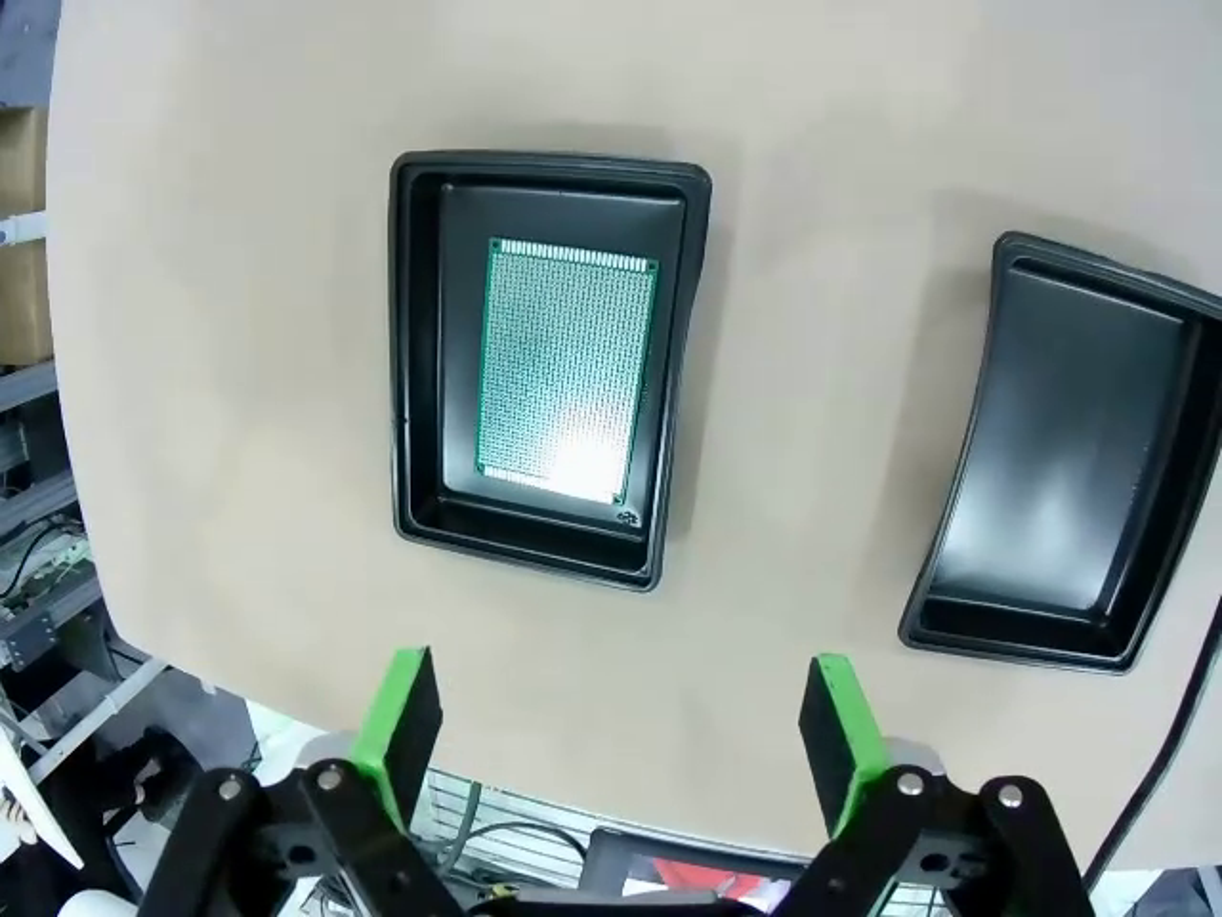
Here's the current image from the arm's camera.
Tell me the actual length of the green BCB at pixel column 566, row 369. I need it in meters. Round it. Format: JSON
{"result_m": 0.12}
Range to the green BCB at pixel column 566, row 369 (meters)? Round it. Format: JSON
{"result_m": 0.32}
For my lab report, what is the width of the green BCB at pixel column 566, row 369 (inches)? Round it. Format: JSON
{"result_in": 3}
